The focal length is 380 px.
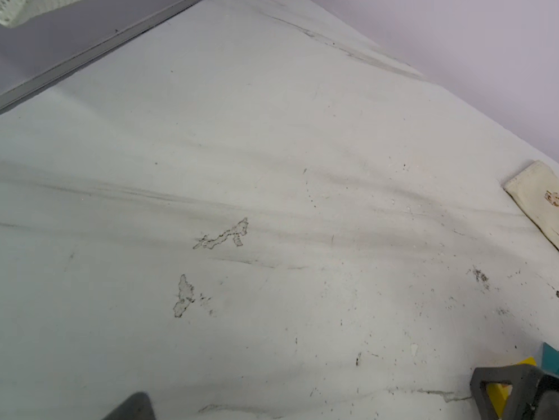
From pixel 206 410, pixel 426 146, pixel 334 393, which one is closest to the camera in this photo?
pixel 206 410

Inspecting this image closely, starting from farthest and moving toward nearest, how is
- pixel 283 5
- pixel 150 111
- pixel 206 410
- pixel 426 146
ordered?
1. pixel 283 5
2. pixel 426 146
3. pixel 150 111
4. pixel 206 410

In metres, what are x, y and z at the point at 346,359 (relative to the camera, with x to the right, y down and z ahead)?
(0.051, 0.102, 0.275)

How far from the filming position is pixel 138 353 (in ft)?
0.808

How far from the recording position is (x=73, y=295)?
0.840ft

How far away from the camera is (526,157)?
20.46 inches

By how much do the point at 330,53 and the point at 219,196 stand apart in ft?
0.933

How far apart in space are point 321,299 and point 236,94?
0.709 ft

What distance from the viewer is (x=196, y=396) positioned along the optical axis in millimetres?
240

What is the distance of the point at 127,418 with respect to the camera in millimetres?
94

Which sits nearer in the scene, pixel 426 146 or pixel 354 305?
pixel 354 305

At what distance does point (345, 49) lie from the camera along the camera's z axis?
523 millimetres

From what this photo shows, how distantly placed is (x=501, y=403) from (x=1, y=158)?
0.380 m

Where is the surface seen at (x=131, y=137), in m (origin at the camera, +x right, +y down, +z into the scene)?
(-0.114, -0.055, 0.333)

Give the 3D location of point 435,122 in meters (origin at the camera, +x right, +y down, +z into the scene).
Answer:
(0.216, -0.113, 0.492)

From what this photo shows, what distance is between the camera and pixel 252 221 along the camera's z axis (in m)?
0.320

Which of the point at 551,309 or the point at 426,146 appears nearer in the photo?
the point at 551,309

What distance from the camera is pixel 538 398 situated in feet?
0.678

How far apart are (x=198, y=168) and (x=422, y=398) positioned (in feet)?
0.806

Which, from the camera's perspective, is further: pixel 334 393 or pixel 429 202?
pixel 429 202

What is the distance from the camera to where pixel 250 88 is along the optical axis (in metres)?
0.414

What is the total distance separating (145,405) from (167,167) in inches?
9.66

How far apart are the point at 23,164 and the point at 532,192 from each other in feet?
1.748
